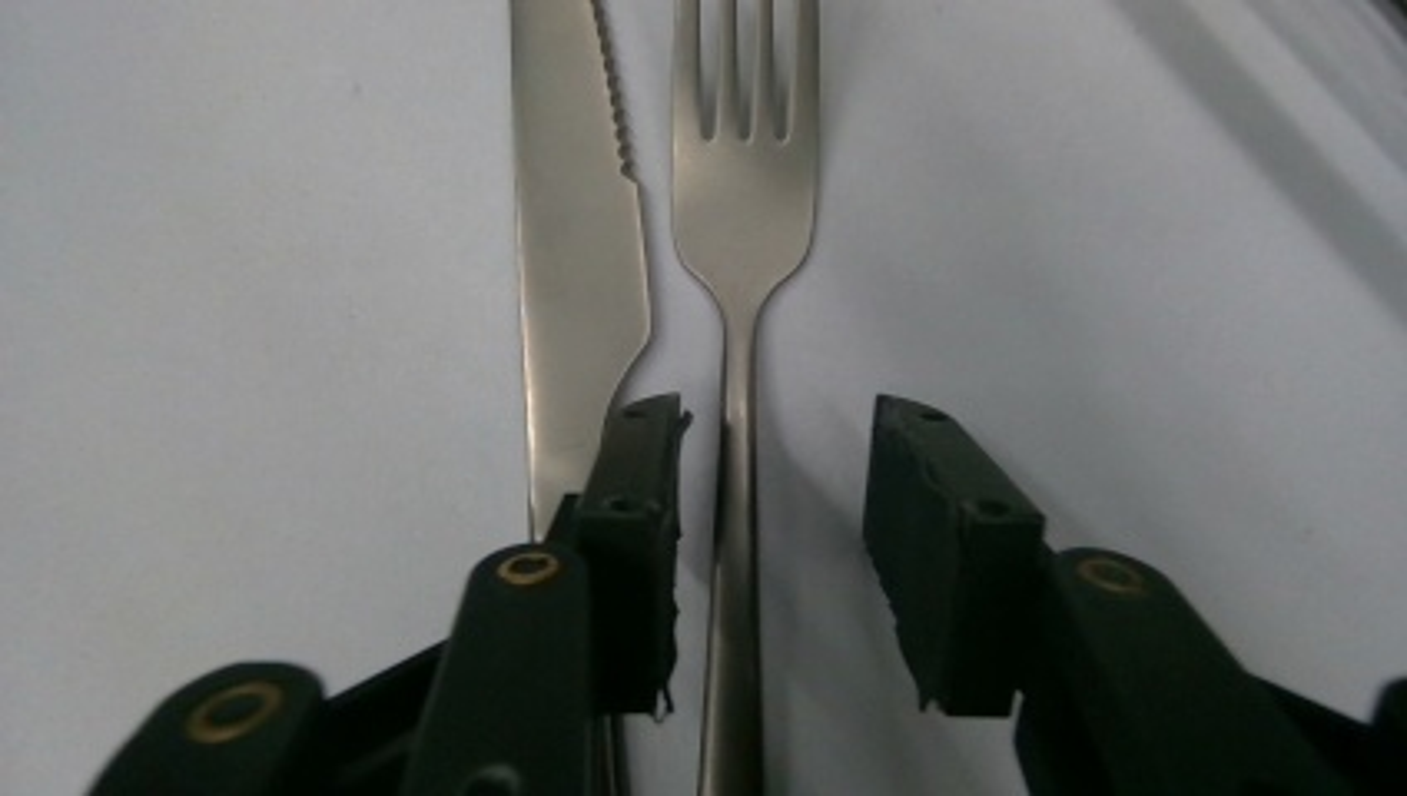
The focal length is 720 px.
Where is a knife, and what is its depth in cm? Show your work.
Location: (579, 190)
Opposite edges: (522, 270), (645, 265)
Apparent size = √((645 - 522)² + (270 - 265)²) = 123 px
Physical size ≈ 2.0 cm
Distance = focal length × physical size / apparent size = 720 × 2.0 / 123 = 11.7 cm
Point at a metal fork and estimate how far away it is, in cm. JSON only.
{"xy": [744, 160], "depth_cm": 11.8}
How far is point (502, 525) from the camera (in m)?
0.117
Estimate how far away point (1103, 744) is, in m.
0.053
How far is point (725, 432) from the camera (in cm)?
11.5
